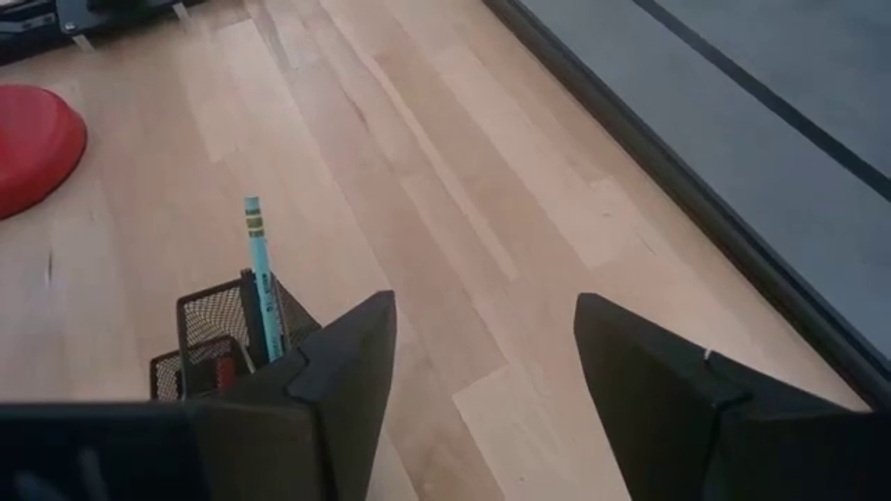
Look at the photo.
Query: remaining end effector advance to the pale teal pen near (258, 272)?
Result: Approx. 126 millimetres.
Query: Within 51 millimetres, is the end effector aimed at the pale teal pen near (258, 272)?
Result: No
